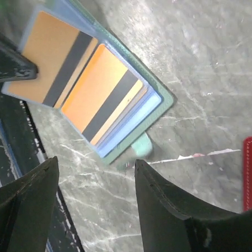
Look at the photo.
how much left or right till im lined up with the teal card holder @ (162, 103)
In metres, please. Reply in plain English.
The left/right gap between the gripper fingers and the teal card holder @ (162, 103) measures 0.055 metres right.

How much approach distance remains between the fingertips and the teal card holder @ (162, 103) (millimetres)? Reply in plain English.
In the gripper's forward direction, the gap from the tips to the teal card holder @ (162, 103) measures 75 millimetres.

